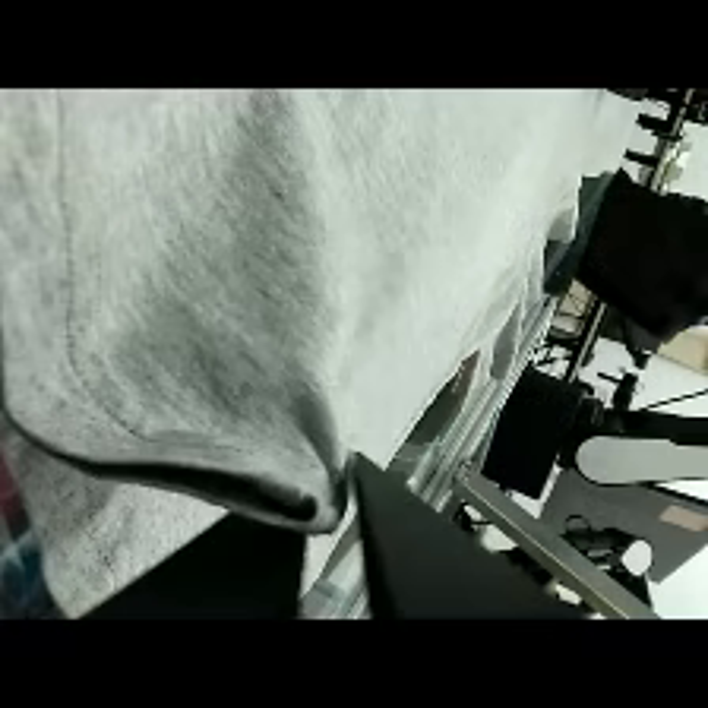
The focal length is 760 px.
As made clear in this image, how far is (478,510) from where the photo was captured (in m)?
0.674

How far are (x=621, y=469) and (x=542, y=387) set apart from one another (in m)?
0.116

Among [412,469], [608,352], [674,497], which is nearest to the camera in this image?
[412,469]

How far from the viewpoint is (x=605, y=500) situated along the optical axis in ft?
5.748

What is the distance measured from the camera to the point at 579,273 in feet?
6.917

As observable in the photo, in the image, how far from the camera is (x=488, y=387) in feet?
2.496

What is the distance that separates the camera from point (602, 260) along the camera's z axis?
6.701ft

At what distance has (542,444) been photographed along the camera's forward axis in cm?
80.5

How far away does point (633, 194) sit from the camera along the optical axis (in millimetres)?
1911

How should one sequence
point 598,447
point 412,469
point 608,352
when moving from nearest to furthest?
point 412,469, point 598,447, point 608,352

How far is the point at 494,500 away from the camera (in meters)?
0.675

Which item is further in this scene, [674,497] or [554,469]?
[674,497]

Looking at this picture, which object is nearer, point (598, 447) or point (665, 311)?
point (598, 447)

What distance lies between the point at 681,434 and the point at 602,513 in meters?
1.107

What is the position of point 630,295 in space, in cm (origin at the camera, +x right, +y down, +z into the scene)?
(80.4, -18.9, 202.9)

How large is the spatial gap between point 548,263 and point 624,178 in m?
1.243

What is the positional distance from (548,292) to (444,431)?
411 millimetres

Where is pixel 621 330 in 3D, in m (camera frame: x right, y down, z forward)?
(1.250, -0.154, 3.260)

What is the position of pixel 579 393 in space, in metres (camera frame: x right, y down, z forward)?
(0.269, 0.029, 0.816)

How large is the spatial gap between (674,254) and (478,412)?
138.5 centimetres

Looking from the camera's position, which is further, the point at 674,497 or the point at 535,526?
the point at 674,497

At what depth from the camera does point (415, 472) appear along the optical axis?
22.51 inches

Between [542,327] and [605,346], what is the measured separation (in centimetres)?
266.5
